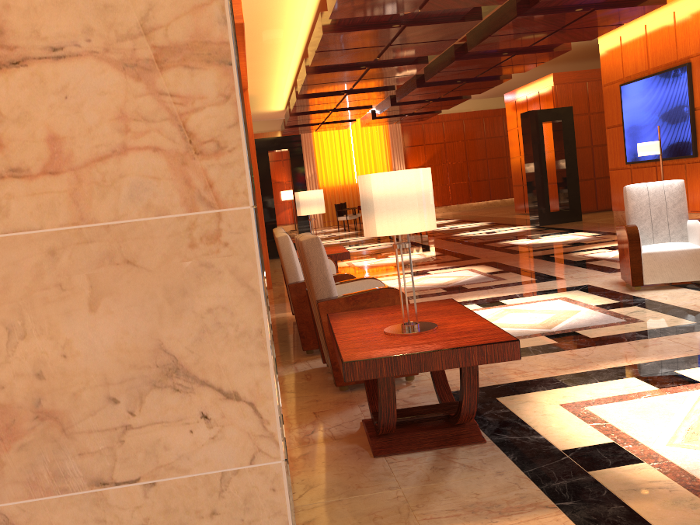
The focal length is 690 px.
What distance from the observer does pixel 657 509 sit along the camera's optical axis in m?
2.41

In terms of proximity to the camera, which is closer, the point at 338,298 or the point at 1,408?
the point at 1,408

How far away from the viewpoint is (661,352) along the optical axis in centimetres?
430

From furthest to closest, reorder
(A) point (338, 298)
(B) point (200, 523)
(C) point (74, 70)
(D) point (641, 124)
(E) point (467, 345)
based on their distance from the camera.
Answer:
(D) point (641, 124)
(A) point (338, 298)
(E) point (467, 345)
(B) point (200, 523)
(C) point (74, 70)

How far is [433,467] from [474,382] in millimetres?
402

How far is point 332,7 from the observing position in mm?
7741

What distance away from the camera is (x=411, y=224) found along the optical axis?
3.01 metres

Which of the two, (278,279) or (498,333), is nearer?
(498,333)

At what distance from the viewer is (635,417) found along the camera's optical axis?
3.28 metres

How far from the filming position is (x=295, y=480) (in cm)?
297

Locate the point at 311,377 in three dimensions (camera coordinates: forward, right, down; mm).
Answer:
(4633, -256, 768)

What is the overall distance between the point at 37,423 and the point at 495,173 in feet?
86.1

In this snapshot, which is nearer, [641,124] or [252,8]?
[252,8]

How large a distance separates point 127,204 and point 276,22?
10.8m

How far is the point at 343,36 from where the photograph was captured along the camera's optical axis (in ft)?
30.0

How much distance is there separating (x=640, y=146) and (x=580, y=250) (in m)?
1.83

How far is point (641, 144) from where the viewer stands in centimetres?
1014

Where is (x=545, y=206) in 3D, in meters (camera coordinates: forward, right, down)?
(14.98, 4.24, -1.21)

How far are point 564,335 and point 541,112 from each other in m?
10.8

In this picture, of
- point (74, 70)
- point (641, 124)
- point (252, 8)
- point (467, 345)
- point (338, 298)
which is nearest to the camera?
point (74, 70)

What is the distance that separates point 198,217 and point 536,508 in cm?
171

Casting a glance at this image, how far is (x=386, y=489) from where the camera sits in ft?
9.15

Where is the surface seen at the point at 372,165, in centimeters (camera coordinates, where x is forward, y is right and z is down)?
(2600, 85, -366)
